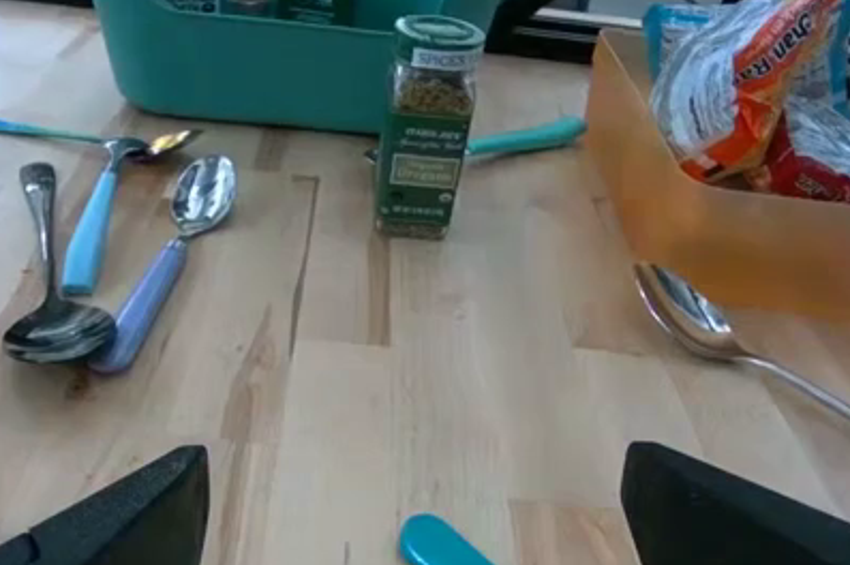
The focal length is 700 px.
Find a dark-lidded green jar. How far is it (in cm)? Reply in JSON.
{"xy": [422, 144], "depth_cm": 35.4}
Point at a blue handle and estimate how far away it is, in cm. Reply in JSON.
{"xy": [138, 315], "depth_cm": 30.5}
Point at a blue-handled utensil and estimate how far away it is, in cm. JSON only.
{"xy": [204, 193], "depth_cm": 37.9}
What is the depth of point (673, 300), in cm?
34.1
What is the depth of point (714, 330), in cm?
33.4
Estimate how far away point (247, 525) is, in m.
0.241
